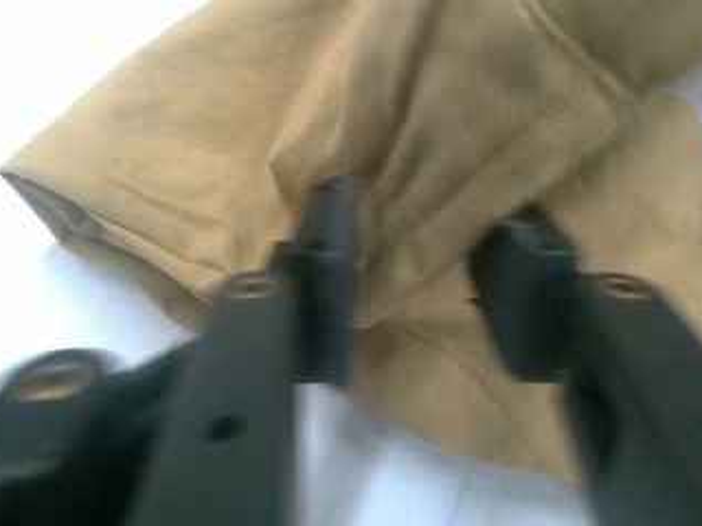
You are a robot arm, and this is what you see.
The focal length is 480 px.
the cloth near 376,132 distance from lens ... 9.7 cm.
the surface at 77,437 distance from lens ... 5.2 cm.
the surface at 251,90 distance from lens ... 14.3 cm.
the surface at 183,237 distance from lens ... 11.7 cm.
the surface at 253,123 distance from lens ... 13.9 cm.
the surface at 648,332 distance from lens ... 6.5 cm.
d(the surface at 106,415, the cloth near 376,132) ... 6.9 cm.
